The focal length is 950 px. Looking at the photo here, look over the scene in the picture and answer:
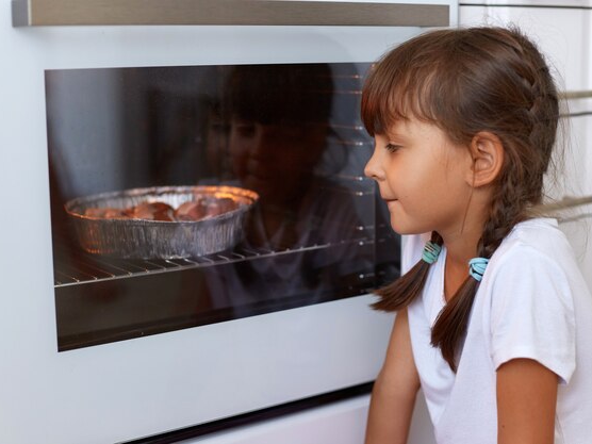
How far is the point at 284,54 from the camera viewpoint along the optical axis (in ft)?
3.87

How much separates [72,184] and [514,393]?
555 millimetres

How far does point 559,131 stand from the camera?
57.0 inches

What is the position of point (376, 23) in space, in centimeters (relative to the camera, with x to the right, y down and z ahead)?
(10, -26, 124)

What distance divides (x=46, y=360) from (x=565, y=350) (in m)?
0.58

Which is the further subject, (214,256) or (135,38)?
(214,256)

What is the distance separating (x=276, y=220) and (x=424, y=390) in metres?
0.31

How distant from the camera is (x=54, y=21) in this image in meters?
0.95

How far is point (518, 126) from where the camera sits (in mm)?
1111

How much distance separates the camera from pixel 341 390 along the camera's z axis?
1371mm

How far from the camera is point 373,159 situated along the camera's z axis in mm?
1169

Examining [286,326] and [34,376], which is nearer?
[34,376]

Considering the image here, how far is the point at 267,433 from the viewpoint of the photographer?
49.6 inches

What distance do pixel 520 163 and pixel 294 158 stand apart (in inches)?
13.0

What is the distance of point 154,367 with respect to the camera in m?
1.15

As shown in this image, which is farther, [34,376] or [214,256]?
[214,256]

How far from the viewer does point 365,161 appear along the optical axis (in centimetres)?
135

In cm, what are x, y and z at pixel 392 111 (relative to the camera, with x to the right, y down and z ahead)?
(11, -13, 113)

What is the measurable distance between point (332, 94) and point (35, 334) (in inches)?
20.0

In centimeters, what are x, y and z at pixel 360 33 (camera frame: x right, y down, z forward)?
(8, -25, 125)

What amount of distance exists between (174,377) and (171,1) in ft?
1.48
